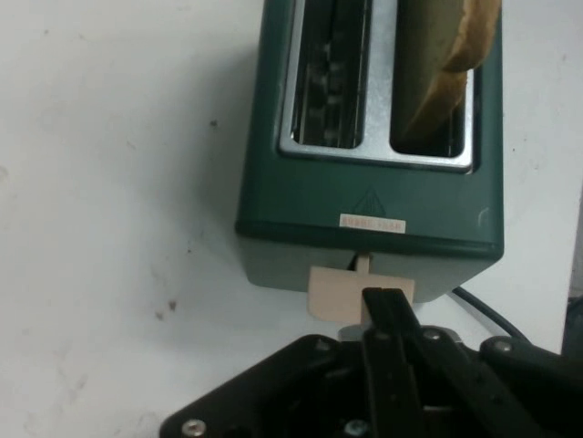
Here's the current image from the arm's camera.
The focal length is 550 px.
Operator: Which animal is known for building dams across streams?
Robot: The beaver is known for building dams across streams.
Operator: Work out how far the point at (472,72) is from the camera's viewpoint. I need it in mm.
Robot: The distance from the camera to the point at (472,72) is 274 mm.
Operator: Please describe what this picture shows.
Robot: A black gripper is positioned at the lever of a dark green toaster, which has bread in one of its two slots.
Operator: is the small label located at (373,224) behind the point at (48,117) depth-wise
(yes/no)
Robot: no
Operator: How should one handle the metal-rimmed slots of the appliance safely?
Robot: Avoid touching the metal around the slots, as it may be hot during or after use.
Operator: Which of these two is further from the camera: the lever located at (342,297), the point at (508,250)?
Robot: Measured from the camera, the farther of the lever located at (342,297) and the point at (508,250) is the point at (508,250).
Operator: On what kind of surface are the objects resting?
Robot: A white, slightly dirty surface.
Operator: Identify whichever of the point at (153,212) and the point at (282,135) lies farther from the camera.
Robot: For the point at (153,212) versus the point at (282,135), the deeper object is the point at (153,212).
